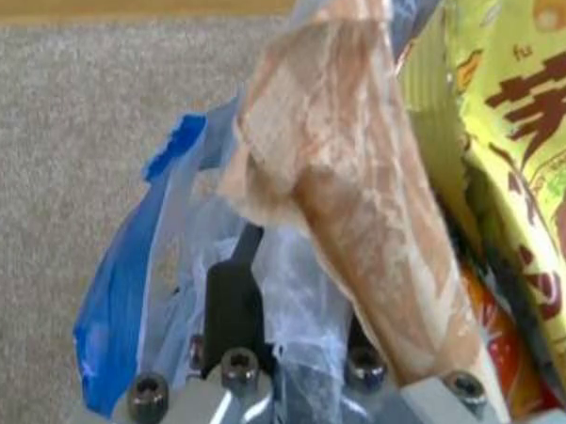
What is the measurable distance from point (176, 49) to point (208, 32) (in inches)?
2.14

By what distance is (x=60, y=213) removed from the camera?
1.378 ft

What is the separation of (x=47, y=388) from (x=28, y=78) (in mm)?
245

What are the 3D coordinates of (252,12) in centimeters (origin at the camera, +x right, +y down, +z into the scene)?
(-4.3, -20.0, 63.2)

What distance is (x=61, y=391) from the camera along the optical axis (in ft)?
1.20

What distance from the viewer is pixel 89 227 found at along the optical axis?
42.8 cm

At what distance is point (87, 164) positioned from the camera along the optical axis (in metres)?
0.45

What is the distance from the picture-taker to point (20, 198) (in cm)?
40.7

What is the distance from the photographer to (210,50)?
0.58 m

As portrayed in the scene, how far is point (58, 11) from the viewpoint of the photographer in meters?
0.49

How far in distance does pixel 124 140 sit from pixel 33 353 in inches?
7.60

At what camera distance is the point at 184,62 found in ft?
1.83

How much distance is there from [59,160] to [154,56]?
0.16 meters

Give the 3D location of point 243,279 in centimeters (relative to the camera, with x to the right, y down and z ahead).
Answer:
(-1.1, 1.3, 12.0)

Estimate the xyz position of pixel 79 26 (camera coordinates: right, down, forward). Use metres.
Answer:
(-0.231, -0.158, 0.510)

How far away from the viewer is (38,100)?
0.45 metres

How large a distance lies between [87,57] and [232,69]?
0.18 meters
